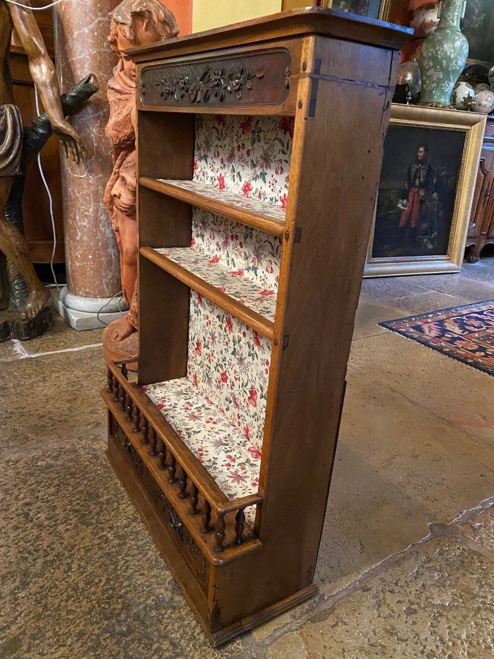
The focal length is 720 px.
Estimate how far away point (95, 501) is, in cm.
148.4
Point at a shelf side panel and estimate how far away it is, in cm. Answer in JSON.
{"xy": [320, 299], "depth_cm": 106.3}
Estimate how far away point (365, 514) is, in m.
1.51
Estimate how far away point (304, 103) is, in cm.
94.6
